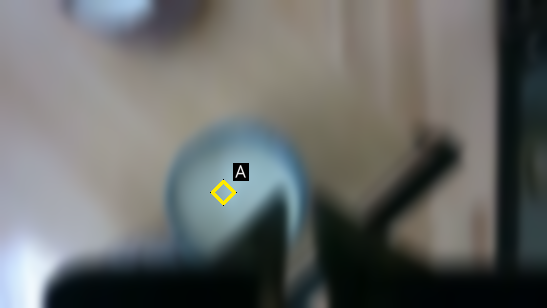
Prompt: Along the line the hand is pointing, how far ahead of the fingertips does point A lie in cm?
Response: 0.6 centimeters

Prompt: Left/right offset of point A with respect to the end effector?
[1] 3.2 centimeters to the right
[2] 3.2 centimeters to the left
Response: [2]

